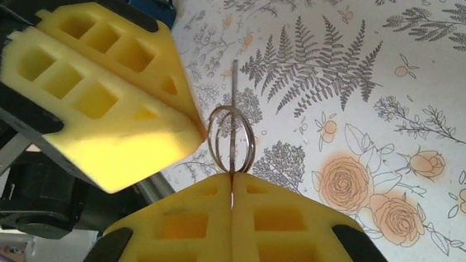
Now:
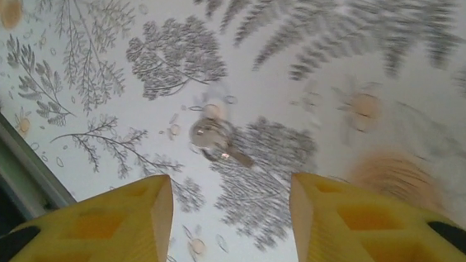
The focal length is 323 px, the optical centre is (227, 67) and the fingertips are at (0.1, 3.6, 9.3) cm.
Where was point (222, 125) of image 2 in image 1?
[259, 148]
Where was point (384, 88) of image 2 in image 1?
[339, 116]
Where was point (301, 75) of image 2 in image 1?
[299, 114]
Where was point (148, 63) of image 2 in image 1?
[224, 116]
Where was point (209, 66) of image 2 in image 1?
[254, 115]
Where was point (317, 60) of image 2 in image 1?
[306, 105]
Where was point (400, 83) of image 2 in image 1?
[347, 112]
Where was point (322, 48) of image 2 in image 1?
[310, 97]
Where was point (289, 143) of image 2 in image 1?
[292, 154]
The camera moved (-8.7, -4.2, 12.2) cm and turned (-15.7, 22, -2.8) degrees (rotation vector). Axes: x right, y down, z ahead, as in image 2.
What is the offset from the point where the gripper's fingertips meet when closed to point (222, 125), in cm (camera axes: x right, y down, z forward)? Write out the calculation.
Match in image 1: (259, 148)
Lens distortion: small
Corrected for the turn = (259, 148) rotated by (15.7, -22, 2.8) degrees = (131, 56)
Parallax in x = 131 - 222 = -91 px
Pixels from centre = 131 - 227 = -96 px
Depth = (focal length × move right - pixels from centre × move ahead) / parallax = (323 × (-8.7) - (-96) × 12.2) / (-91) = (-2810.1 - (-1171.2)) / (-91) = -1638.9 / (-91) = 18.0 cm
Right of the camera = (x - centre x) × depth / focal length = (222 - 227) × 18.0 / 323 = -0.3 cm
Down from the camera = (y - centre y) × depth / focal length = (125 - 67) × 18.0 / 323 = 3.2 cm
Offset = (right, down, depth) - fingertips = (-0.3, 3.2, 18.0) - (0.1, 3.6, 9.3) = (-0.4, -0.4, 8.7) cm
Is that point where the fingertips would close? no
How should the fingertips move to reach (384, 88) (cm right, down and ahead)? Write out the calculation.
Match in image 1: (339, 116)
Lens distortion: small
Corrected for the turn = (339, 116) rotated by (15.7, -22, 2.8) degrees = (210, 28)
Parallax in x = 210 - 384 = -174 px
Pixels from centre = 210 - 227 = -17 px
Depth = (focal length × move right - pixels from centre × move ahead) / parallax = (323 × (-8.7) - (-17) × 12.2) / (-174) = (-2810.1 - (-207.4)) / (-174) = -2602.7 / (-174) = 15.0 cm
Right of the camera = (x - centre x) × depth / focal length = (384 - 227) × 15.0 / 323 = 7.3 cm
Down from the camera = (y - centre y) × depth / focal length = (88 - 67) × 15.0 / 323 = 1.0 cm
Offset = (right, down, depth) - fingertips = (7.3, 1.0, 15.0) - (0.1, 3.6, 9.3) = (7.2, -2.6, 5.7) cm
Is that point where the fingertips would close? no
